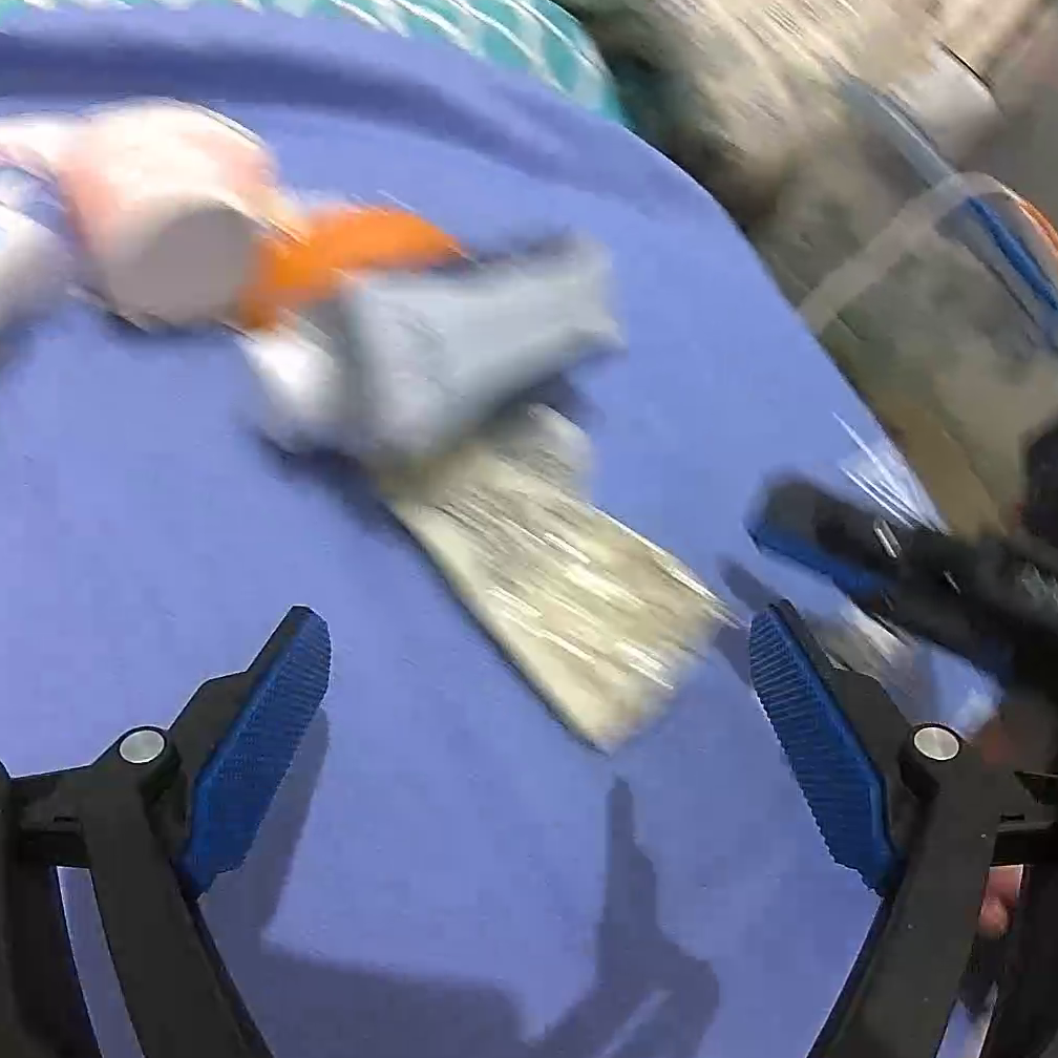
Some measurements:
(1) Which direction would be a mistaken instruction for sliding from the silvery printed wrapper over to the pink-white cup in this image, left or right?
Solution: right
(2) In pixel coordinates, is x of the silvery printed wrapper minus x of the pink-white cup negative or positive?
Solution: positive
(3) If the photo were rotated 90 degrees clockwise, which would be further left: the pink-white cup or the silvery printed wrapper?
Solution: the silvery printed wrapper
